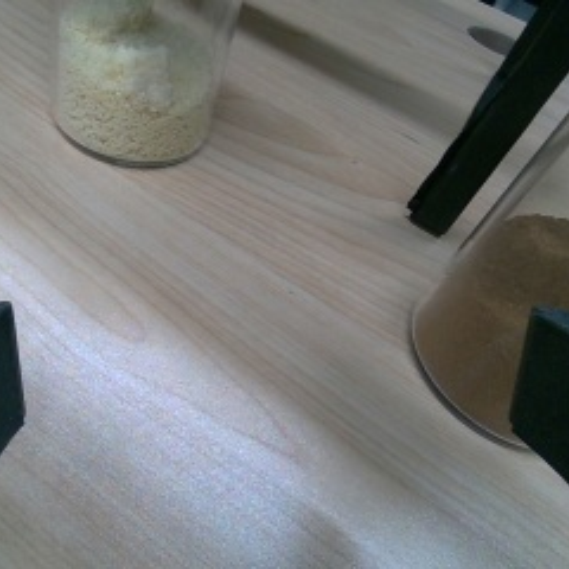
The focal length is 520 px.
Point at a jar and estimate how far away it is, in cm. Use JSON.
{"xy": [138, 48], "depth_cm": 15.1}
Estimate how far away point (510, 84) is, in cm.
14.9
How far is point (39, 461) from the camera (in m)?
0.109
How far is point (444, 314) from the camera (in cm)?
14.0
